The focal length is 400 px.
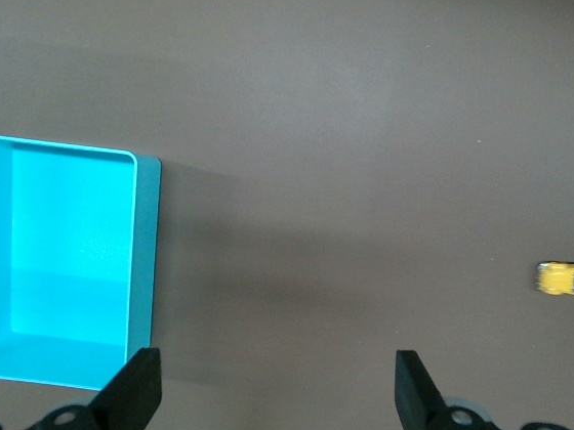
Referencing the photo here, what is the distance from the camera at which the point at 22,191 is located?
0.61 metres

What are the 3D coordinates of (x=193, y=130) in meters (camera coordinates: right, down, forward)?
(-0.135, -0.123, 0.579)

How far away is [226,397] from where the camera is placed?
0.64 meters

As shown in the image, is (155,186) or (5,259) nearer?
(155,186)

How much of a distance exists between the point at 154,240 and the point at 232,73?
26.7cm

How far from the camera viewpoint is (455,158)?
559mm

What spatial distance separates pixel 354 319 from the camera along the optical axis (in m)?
0.61

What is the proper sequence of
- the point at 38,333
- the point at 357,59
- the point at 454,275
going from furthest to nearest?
the point at 38,333 > the point at 454,275 > the point at 357,59

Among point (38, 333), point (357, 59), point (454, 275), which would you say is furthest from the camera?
point (38, 333)

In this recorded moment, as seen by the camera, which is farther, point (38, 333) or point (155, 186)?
point (38, 333)

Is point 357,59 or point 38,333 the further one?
point 38,333

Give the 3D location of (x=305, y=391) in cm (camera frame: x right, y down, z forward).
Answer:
(3.0, 27.9, 63.0)

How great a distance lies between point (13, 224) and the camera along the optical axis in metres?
0.62

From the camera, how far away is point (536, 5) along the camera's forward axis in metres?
0.52

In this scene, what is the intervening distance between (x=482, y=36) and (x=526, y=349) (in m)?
0.47

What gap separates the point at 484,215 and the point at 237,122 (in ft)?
1.26

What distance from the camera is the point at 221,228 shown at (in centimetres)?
59.9

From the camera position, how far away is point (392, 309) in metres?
0.60

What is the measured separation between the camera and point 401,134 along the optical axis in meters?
0.56

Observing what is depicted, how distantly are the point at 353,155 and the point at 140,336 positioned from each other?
40.1 cm

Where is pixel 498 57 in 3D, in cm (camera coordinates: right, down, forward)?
(29.5, -22.0, 53.3)

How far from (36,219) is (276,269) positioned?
0.37 meters

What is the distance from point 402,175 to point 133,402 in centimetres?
50.2
